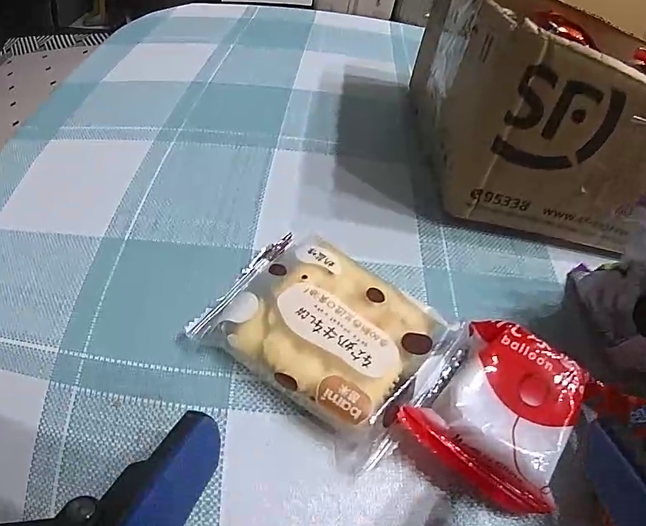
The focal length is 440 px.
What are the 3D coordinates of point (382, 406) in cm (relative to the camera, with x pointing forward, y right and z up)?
(15.0, 2.0, -5.1)

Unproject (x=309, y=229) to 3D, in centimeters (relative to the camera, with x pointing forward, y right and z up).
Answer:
(23.2, -0.7, 1.8)

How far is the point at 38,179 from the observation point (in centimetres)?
24.1

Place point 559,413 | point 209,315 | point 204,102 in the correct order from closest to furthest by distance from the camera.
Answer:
point 559,413, point 209,315, point 204,102

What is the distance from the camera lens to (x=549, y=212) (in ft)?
0.74

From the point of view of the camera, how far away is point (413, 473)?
0.502 feet

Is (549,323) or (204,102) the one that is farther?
(204,102)

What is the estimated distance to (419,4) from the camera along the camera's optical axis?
59.57 inches

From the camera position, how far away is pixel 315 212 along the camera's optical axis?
0.791 ft

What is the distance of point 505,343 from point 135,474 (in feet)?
0.47

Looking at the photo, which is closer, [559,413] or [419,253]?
[559,413]

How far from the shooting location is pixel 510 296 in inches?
8.53

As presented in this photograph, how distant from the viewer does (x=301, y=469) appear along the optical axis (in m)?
0.15

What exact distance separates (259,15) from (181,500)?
49.2 centimetres

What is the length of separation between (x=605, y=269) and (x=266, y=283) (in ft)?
0.56

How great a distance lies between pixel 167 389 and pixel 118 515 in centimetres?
10.1

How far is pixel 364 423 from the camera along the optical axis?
146 mm

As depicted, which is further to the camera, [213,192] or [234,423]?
[213,192]

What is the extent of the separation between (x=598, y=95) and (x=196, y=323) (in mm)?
211

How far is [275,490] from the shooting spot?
14.5cm

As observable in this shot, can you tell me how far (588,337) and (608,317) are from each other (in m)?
0.02

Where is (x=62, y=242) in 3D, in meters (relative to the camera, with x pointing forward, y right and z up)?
(0.210, -0.145, 0.013)

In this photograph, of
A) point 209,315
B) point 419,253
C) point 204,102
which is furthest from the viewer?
point 204,102
